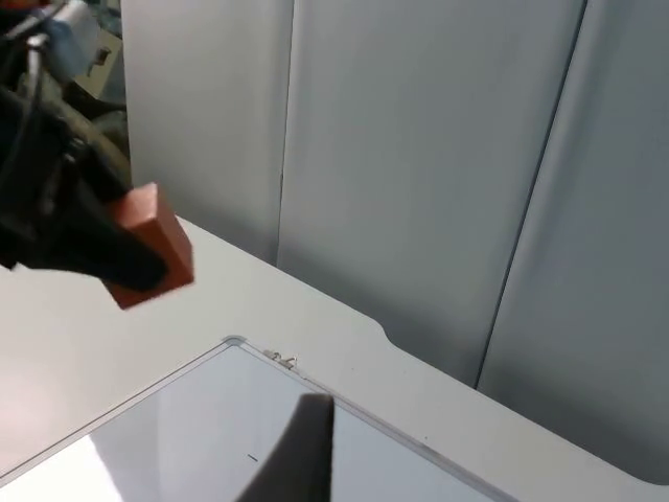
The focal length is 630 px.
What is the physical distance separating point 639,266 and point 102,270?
1.842ft

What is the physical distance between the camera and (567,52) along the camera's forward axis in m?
0.663

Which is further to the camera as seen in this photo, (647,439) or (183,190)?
(183,190)

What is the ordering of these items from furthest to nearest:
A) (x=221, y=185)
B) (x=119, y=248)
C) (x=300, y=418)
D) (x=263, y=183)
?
(x=221, y=185) → (x=263, y=183) → (x=119, y=248) → (x=300, y=418)

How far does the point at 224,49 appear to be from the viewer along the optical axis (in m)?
0.985

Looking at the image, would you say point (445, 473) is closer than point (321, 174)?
Yes

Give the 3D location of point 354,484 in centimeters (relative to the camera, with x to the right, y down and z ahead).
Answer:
(2.2, 21.7, 64.3)

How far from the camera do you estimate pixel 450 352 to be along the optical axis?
899 millimetres

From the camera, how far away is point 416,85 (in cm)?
79.2

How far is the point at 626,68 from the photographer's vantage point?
0.633 m

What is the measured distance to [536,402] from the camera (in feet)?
2.728

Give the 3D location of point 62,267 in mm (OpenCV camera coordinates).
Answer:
(-145, -1, 343)

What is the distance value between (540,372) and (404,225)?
0.262 m

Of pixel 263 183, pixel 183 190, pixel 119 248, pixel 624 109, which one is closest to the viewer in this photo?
pixel 119 248

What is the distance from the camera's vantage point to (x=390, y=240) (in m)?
0.902

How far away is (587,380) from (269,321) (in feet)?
1.356

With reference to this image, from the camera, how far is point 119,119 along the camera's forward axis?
1982 mm

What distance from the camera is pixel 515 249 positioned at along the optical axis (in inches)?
30.57

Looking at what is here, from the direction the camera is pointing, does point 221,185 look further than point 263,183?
Yes

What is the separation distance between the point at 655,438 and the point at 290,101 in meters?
0.651

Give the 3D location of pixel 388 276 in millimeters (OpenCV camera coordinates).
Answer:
(80, 11, 929)

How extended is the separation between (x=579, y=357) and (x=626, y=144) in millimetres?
259

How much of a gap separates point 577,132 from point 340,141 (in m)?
0.335
